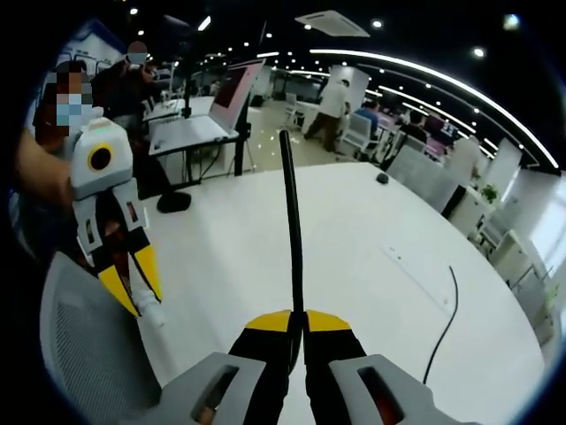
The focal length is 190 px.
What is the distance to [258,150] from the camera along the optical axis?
2.830 meters

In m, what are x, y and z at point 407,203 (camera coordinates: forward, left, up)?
(0.742, -0.535, 0.075)

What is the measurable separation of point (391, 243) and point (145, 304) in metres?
0.621

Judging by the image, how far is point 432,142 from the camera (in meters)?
2.163

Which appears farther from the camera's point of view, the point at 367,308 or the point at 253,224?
the point at 253,224

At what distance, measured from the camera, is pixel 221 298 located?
11.31 inches

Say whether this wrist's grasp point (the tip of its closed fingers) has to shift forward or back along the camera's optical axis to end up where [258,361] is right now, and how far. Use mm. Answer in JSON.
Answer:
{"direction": "back", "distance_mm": 74}

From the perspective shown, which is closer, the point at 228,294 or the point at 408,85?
the point at 228,294

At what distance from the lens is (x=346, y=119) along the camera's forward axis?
2.887m

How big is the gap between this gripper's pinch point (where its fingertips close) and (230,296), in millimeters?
214

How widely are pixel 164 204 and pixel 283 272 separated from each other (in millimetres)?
350

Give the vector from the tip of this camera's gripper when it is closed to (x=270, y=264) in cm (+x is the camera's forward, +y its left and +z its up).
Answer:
(24.2, 4.6, -2.8)

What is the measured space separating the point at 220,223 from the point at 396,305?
0.446 metres

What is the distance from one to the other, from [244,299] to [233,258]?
92 millimetres

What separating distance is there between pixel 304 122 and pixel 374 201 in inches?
143.03

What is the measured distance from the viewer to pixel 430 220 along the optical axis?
67.3cm

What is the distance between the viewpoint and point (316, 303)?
1.044 ft

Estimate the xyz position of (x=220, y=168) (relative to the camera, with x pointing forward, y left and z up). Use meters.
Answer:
(2.103, 0.852, 0.617)

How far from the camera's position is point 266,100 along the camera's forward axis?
4.778 m

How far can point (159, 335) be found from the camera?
201 millimetres

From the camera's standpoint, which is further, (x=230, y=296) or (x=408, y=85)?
(x=408, y=85)

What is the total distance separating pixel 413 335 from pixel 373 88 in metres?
6.644

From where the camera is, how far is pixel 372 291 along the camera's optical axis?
35.6 centimetres

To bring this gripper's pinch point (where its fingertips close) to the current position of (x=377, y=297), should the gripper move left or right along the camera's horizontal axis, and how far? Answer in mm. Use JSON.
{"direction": "right", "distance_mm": 180}

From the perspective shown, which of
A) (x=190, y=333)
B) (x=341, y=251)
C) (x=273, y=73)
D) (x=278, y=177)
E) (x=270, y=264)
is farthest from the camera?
(x=273, y=73)

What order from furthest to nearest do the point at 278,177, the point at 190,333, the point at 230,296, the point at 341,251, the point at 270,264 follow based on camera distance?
the point at 278,177
the point at 341,251
the point at 270,264
the point at 230,296
the point at 190,333

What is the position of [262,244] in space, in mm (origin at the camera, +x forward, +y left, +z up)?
(401, 62, -55)
